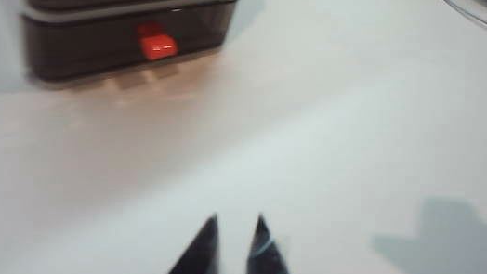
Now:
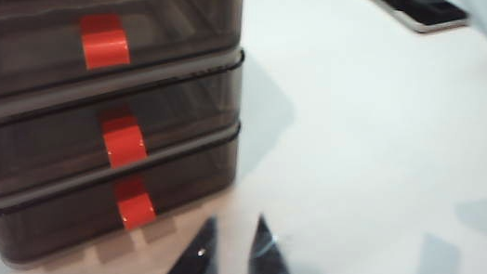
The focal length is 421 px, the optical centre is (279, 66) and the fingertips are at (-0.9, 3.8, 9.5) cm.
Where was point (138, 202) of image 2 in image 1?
[162, 39]
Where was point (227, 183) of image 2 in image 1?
[218, 43]
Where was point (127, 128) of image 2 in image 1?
out of view
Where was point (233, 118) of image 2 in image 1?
out of view
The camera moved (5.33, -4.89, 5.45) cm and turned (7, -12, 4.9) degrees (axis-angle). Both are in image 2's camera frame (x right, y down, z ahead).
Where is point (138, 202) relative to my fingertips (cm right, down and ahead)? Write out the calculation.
Same point in image 1: (162, 39)
Lens distortion: small
Corrected for the turn = (162, 39) rotated by (-7, 12, -4.9) degrees = (253, 97)
Disparity in x = 253 - 138 = 115 px
Pixels from centre = 253 - 279 = -26 px
Depth = (focal length · move right - pixels from centre · move ahead) / disparity = (421 · 5.33 - (-26) · 5.45) / 115 = (2243.93 - (-141.7)) / 115 = 2385.63 / 115 = 20.7 cm
Right of the camera = (x - centre x) · depth / focal length = (138 - 279) · 20.7 / 421 = -6.9 cm
Down from the camera = (y - centre y) · depth / focal length = (202 - 66) · 20.7 / 421 = 6.7 cm
From the fingertips = (right, down, depth) - fingertips = (-6.9, 6.7, 20.7) - (-0.9, 3.8, 9.5) = (-6.0, 2.9, 11.2) cm
Between the fingers? no
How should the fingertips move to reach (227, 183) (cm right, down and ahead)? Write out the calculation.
Same point in image 1: (218, 43)
Lens distortion: small
Corrected for the turn = (218, 43) rotated by (-7, 12, -4.9) degrees = (307, 96)
Disparity in y = 96 - 183 = -87 px
Pixels from centre = 96 - 66 = 30 px
Depth = (focal length · move down - pixels from centre · move ahead) / disparity = (421 · (-4.89) - 30 · 5.45) / (-87) = (-2058.69 - 163.5) / (-87) = -2222.19 / (-87) = 25.5 cm
Right of the camera = (x - centre x) · depth / focal length = (227 - 279) · 25.5 / 421 = -3.1 cm
Down from the camera = (y - centre y) · depth / focal length = (183 - 66) · 25.5 / 421 = 7.1 cm
From the fingertips = (right, down, depth) - fingertips = (-3.1, 7.1, 25.5) - (-0.9, 3.8, 9.5) = (-2.2, 3.3, 16.0) cm
Between the fingers? no
